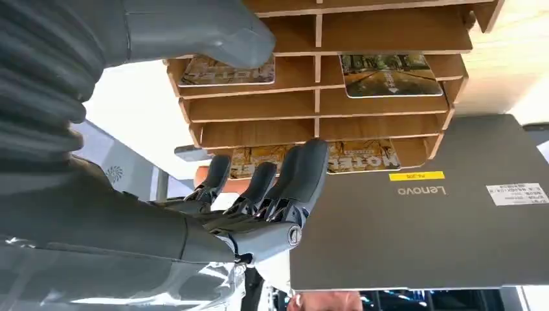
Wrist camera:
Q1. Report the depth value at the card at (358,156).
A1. 216 millimetres

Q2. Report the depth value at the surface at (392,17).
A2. 186 millimetres

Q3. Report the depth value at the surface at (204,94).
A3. 199 millimetres

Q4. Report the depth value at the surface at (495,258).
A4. 309 millimetres

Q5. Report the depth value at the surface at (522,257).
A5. 307 millimetres

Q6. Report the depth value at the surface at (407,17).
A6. 186 millimetres

